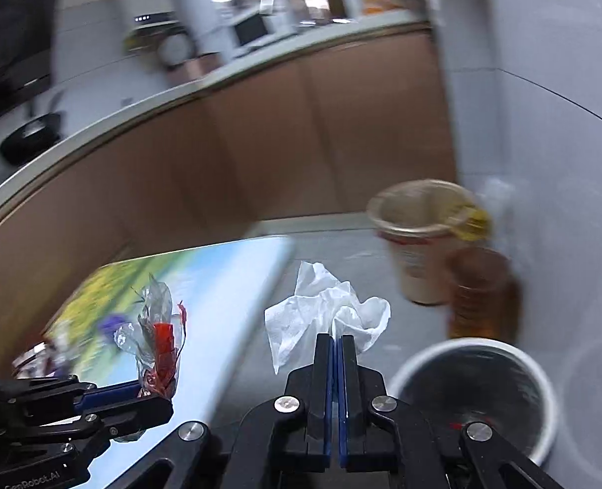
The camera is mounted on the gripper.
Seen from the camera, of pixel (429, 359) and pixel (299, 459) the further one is pixel (429, 359).
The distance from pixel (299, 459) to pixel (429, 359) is 41 centimeters.
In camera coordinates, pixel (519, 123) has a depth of 46 centimeters.
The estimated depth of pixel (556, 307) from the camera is 31 centimeters.
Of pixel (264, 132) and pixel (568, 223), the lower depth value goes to pixel (568, 223).
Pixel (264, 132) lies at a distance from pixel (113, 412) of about 115 centimeters.
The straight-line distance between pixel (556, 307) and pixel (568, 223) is 13 centimeters.
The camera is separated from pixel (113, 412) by 11 centimeters.
